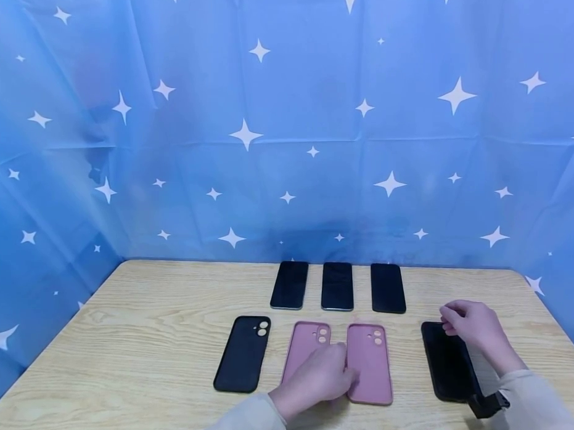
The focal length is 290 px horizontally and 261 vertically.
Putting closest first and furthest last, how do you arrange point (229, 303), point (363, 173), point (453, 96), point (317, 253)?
point (453, 96) → point (363, 173) → point (229, 303) → point (317, 253)

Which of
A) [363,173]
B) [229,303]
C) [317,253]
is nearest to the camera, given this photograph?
[363,173]

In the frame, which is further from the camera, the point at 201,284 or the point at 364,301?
the point at 201,284

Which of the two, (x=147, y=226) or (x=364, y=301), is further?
(x=147, y=226)

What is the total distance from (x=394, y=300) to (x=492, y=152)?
37.9 cm

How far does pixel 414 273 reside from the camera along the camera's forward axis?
0.669 metres

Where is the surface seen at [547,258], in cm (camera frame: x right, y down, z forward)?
(56.4, 10.6, 57.3)

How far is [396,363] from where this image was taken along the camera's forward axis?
1.634ft

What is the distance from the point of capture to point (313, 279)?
2.224 ft

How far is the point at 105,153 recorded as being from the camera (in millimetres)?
632

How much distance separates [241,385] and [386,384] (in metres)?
0.239

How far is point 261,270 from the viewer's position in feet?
2.361

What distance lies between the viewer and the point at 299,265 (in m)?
0.718

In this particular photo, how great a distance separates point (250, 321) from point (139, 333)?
21.2 centimetres

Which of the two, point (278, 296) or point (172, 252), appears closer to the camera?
point (278, 296)

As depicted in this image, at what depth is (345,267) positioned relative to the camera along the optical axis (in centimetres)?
69.8

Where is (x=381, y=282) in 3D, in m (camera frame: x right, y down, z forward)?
(0.219, 0.173, 0.655)

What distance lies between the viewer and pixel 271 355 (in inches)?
21.11

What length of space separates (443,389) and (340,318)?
0.214 meters

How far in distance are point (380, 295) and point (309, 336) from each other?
0.597 feet

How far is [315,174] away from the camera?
586 millimetres

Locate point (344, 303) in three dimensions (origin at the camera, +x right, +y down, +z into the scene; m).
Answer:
(0.123, 0.210, 0.608)

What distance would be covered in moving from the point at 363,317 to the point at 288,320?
15.2cm
